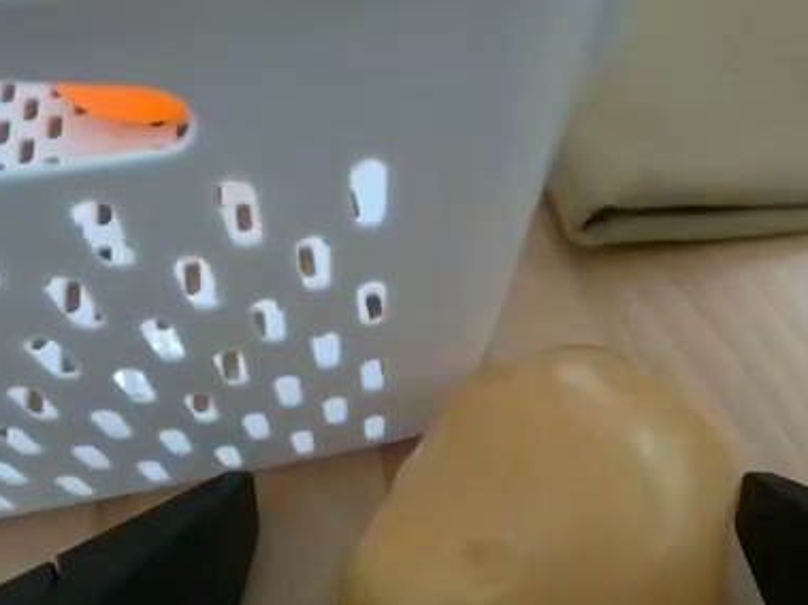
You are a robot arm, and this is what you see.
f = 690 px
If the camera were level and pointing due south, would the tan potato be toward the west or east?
west
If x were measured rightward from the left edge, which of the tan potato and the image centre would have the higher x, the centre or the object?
the object
